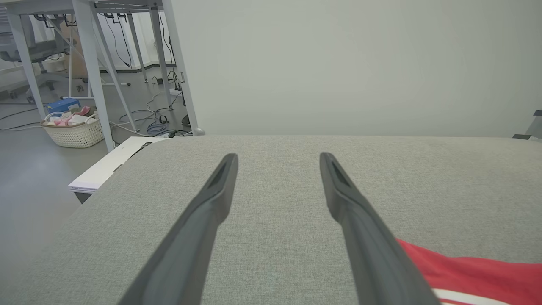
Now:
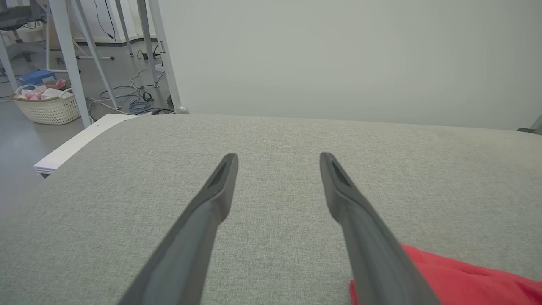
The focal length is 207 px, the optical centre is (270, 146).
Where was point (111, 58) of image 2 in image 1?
[128, 84]
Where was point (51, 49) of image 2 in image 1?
[73, 77]
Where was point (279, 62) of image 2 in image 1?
[284, 86]
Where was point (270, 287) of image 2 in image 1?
[286, 270]
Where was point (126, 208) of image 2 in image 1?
[167, 214]
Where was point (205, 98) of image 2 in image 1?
[219, 120]
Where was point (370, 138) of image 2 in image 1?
[367, 151]
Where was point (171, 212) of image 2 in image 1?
hidden
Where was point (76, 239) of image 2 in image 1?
[130, 239]
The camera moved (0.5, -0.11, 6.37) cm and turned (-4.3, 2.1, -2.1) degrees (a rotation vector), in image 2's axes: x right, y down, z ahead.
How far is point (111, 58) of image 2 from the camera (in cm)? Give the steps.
Match in image 1: (128, 84)
Lens distortion: small
With the camera's turn undone = (128, 84) rotated by (4.3, -2.1, 2.1) degrees = (115, 59)
Parallax in x = 115 − 111 = 4 px, too small to triangulate
Depth by eye ≈ 215.0 cm
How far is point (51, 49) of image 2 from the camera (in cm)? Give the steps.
Match in image 1: (73, 77)
Lens distortion: too large to triangulate
Depth by eye ≈ 181.1 cm
